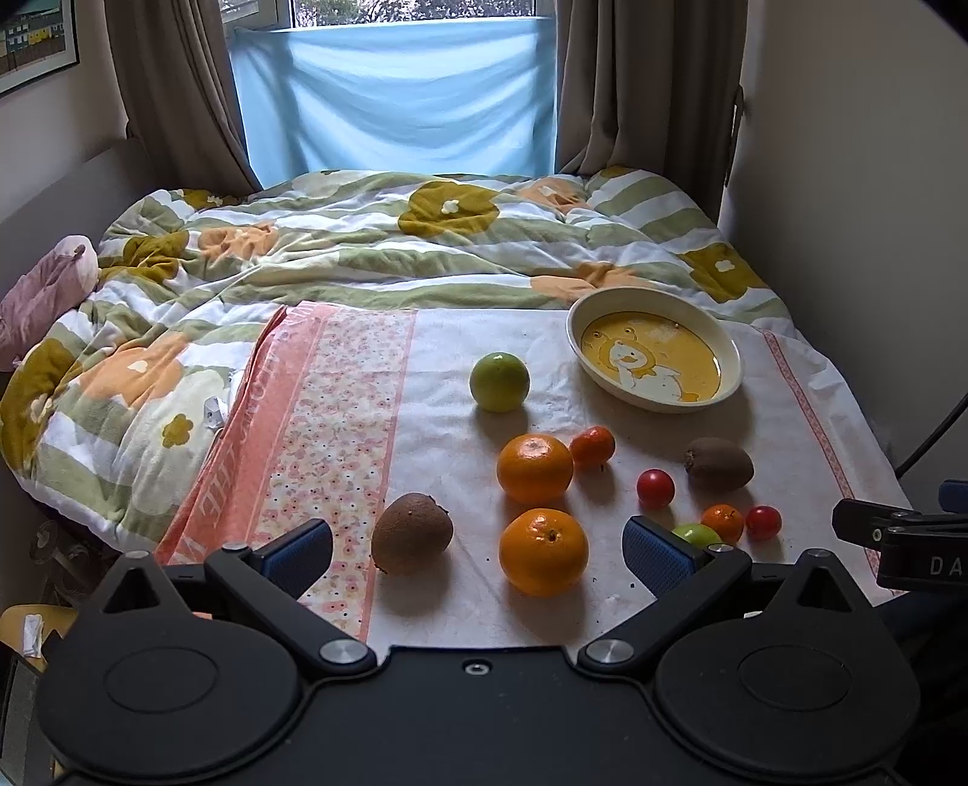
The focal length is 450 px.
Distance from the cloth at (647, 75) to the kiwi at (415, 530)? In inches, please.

I get 54.7in.

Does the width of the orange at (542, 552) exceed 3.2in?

No

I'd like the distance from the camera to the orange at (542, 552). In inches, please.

About 11.0in from the camera.

